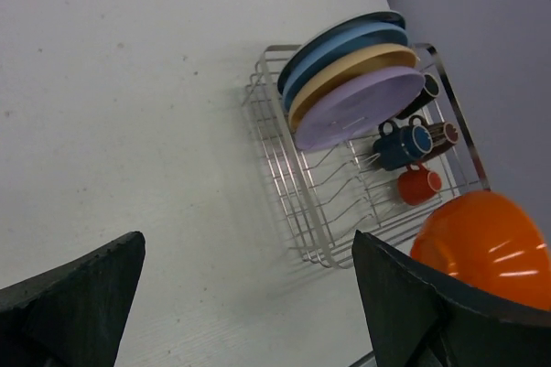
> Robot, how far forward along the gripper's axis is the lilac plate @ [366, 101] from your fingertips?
15 inches.
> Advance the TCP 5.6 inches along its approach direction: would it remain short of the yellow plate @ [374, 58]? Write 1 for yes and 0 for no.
1
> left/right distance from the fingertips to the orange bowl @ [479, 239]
Right by 7 inches.
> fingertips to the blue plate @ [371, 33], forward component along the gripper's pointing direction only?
14 inches.
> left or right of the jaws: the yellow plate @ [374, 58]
Right.
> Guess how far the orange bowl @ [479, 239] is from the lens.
10 inches.
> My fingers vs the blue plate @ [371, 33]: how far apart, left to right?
Right by 6 inches.
